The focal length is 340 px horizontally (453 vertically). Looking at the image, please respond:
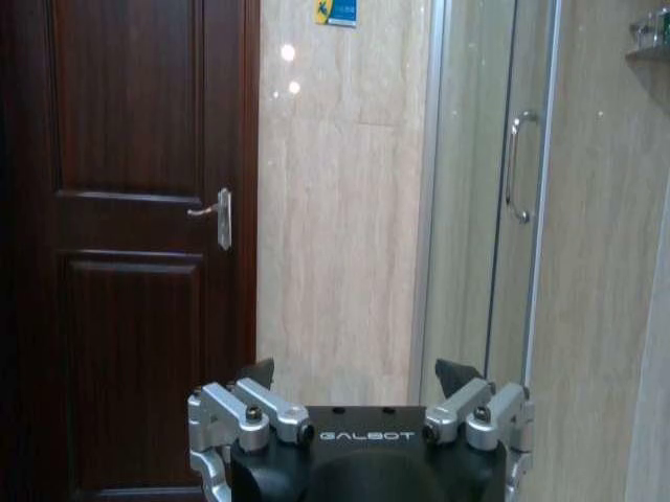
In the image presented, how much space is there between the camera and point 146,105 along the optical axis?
1.051 meters

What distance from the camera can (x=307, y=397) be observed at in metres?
1.086

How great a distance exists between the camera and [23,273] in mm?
1046

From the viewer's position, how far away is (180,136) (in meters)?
1.071

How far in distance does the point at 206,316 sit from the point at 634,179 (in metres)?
1.475

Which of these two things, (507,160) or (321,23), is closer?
(507,160)

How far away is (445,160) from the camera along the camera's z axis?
1029 mm

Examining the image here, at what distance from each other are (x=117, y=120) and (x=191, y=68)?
0.258 meters

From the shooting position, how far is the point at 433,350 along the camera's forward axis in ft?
3.302

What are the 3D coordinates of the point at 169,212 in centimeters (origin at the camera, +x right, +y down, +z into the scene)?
(-55.4, -9.4, 108.8)

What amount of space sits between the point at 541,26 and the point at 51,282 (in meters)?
1.411

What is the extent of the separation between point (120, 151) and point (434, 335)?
105.7 cm

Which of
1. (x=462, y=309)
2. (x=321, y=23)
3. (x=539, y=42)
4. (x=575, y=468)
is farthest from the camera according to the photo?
(x=575, y=468)

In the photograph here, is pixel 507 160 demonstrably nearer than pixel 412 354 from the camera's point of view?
Yes

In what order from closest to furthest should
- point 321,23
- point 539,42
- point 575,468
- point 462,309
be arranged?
1. point 539,42
2. point 462,309
3. point 321,23
4. point 575,468

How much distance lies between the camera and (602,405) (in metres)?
1.201

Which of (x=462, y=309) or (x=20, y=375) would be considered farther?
(x=20, y=375)

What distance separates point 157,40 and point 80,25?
8.64 inches

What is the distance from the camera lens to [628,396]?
1.206 metres

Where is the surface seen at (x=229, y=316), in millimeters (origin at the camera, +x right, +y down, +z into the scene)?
(-374, 163, 1140)

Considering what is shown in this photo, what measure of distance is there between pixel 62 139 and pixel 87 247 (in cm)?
25.4

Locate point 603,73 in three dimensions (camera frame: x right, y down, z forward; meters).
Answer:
(0.853, -0.432, 1.105)

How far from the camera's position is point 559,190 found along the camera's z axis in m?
1.122
